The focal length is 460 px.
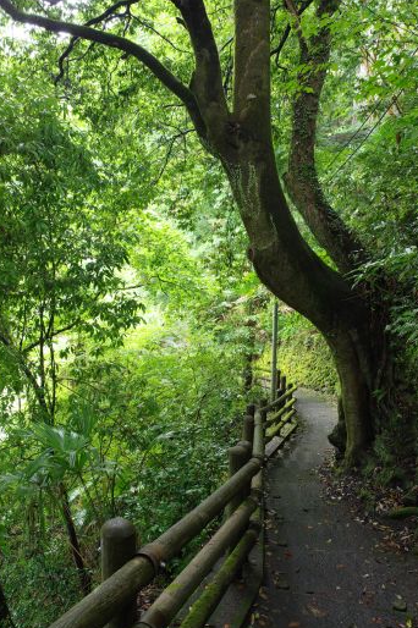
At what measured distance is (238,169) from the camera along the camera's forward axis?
5.33 meters

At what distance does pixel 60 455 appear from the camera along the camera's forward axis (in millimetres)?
3591

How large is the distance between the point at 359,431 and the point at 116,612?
5535 mm

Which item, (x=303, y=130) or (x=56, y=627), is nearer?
(x=56, y=627)

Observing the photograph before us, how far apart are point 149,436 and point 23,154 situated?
3.55 meters

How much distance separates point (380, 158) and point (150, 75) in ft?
14.2

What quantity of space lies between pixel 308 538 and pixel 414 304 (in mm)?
2958

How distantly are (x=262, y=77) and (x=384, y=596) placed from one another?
5492mm

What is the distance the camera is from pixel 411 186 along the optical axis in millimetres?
5098

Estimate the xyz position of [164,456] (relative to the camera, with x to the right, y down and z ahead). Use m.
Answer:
(-0.57, 1.84, 6.06)

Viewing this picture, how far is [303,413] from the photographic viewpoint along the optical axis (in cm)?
1317

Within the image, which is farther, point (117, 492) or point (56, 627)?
point (117, 492)

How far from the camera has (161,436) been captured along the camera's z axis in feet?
18.2

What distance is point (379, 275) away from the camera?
5965 mm

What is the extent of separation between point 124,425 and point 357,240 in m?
4.20

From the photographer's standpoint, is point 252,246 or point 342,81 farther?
point 342,81

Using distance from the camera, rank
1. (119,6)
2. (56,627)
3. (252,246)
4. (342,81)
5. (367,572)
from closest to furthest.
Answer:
(56,627) → (367,572) → (252,246) → (119,6) → (342,81)

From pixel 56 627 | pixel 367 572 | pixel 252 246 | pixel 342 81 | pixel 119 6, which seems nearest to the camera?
pixel 56 627

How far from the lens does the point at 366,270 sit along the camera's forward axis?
5.10 metres

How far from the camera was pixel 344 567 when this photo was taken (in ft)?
15.4

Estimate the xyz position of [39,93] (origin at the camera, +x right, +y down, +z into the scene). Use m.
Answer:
(-1.75, -2.28, 4.66)

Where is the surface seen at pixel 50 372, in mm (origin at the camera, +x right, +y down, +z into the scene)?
(-1769, 643, 5221)

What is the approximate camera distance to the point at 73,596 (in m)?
4.93
